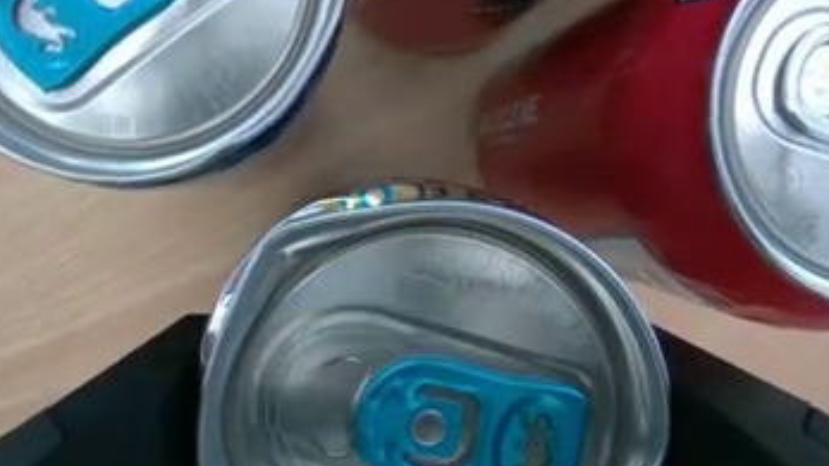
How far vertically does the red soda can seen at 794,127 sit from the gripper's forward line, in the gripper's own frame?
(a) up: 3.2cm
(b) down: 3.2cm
a
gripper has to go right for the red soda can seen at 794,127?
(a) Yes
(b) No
a
